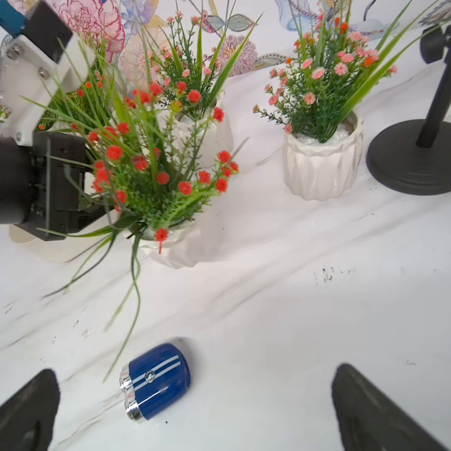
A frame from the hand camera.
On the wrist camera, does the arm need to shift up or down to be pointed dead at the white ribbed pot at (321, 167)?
Up.
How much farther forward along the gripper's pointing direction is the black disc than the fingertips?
Around 26.1 centimetres.
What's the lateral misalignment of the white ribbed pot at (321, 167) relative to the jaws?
15.0 centimetres to the right.
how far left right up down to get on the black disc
26.2 centimetres to the right / 0.6 centimetres up.
